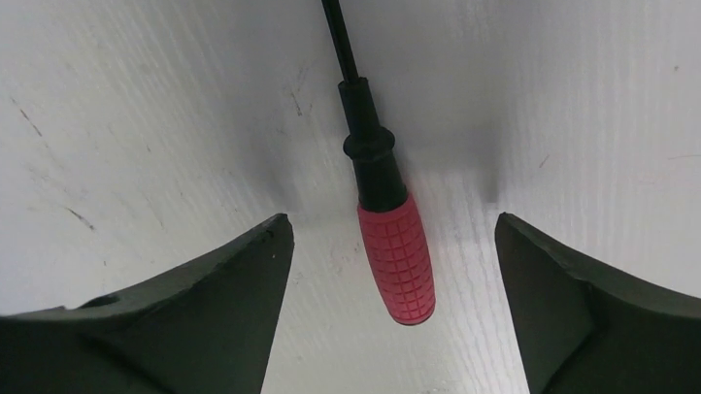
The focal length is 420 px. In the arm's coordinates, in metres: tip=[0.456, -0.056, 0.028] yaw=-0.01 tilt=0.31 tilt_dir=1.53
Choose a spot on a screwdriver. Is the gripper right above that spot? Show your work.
Screwdriver: at (393, 255)
Where the gripper would land: (395, 220)
Gap right in the image ≈ 0.000 m
Gap up in the image ≈ -0.005 m
Image right, in the arm's axes = (cos(yaw), sin(yaw)) = (cos(-0.01), sin(-0.01)) = (1.000, -0.010)
Image up, in the arm's axes = (-sin(yaw), cos(yaw)) = (0.010, 1.000)
Move = gap right · image right + gap up · image up = 0.000 · (1.000, -0.010) + (-0.005) · (0.010, 1.000) = (0.000, -0.005) m
New position = tip + move = (0.456, -0.056) + (0.000, -0.005) = (0.456, -0.061) m
Length of the move = √(0.000² + (-0.005)²) = 0.005 m
Lined up (within 0.02 m)? 0.005 < 0.02, so yes
